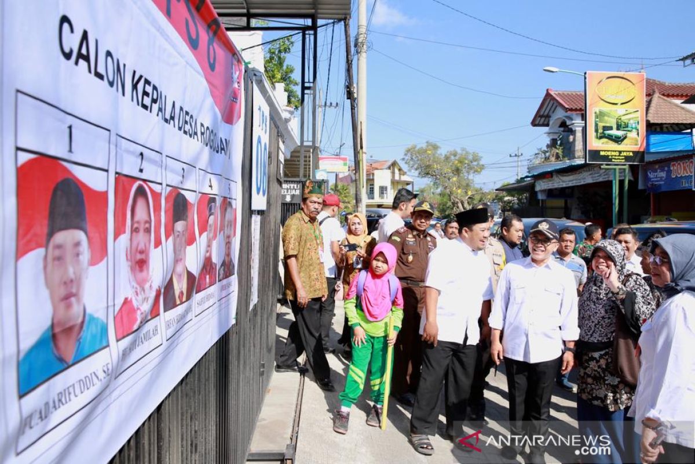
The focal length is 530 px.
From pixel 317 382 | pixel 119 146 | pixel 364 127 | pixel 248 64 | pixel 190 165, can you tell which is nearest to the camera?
pixel 119 146

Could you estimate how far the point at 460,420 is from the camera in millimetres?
4633

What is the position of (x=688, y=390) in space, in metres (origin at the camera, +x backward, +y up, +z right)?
(-2.51, -0.75, 1.63)

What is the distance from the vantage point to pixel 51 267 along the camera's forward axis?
1130 millimetres

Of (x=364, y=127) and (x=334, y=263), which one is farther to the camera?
(x=364, y=127)

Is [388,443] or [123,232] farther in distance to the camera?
[388,443]

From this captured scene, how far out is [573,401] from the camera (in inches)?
227

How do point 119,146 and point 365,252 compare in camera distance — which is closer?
point 119,146

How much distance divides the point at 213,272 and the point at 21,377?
64.9 inches

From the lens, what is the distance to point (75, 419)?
125 centimetres

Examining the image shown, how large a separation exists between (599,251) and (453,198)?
4112cm

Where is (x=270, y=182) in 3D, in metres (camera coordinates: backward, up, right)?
(-4.88, 0.46, -0.71)

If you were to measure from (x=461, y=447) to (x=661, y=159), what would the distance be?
609 inches

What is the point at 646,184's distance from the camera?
17.8m

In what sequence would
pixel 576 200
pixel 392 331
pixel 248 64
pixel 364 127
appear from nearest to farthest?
pixel 248 64 → pixel 392 331 → pixel 364 127 → pixel 576 200

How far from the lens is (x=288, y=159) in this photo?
19.4m

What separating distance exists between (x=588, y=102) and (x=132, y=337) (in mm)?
18678

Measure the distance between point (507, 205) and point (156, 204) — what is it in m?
37.6

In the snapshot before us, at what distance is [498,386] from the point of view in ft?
20.4

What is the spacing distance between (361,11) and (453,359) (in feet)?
42.3

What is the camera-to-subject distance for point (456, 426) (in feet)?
15.1

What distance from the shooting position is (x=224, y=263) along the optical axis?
9.66 ft

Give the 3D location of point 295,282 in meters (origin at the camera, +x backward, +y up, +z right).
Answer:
(-5.20, -0.49, -0.51)
